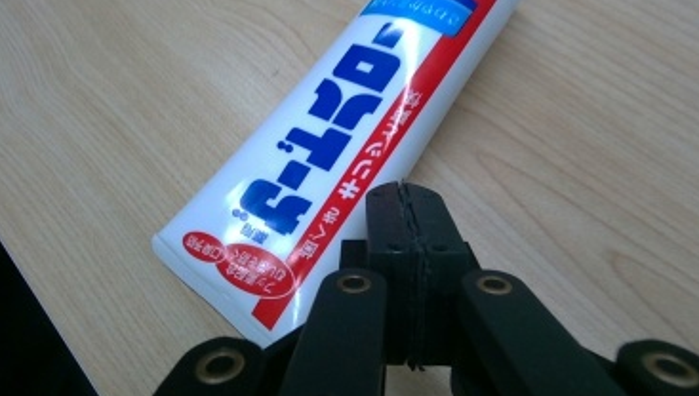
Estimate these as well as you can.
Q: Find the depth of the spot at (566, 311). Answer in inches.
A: about 4.6 in
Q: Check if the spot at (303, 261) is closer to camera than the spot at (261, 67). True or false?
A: true
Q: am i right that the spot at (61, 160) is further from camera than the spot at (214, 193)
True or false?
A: true
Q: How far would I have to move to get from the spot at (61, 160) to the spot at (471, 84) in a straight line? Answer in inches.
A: about 6.0 in
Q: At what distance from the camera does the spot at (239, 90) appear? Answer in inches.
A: about 6.2 in
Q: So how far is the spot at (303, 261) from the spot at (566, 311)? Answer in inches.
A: about 3.0 in
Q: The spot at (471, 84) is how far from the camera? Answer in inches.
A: about 5.8 in
